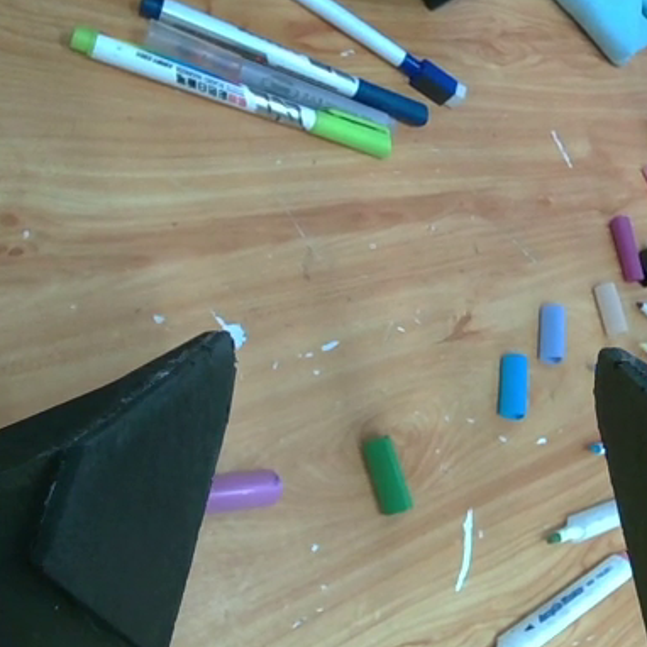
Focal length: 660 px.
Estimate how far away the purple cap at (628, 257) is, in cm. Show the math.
Real size ≈ 4.3 cm
Endpoints: (618, 215), (635, 281)
Apparent size = √((635 - 618)² + (281 - 215)²) = 68 px
Depth = focal length · real size / apparent size = 660 · 4.3 / 68 = 41.7 cm
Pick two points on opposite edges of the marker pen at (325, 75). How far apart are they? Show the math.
Real size ≈ 14.1 cm
Endpoints: (140, 1), (428, 117)
Apparent size = √((428 - 140)² + (117 - 1)²) = 310 px
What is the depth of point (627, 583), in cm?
33.9
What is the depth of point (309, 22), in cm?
32.4
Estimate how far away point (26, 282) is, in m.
0.22
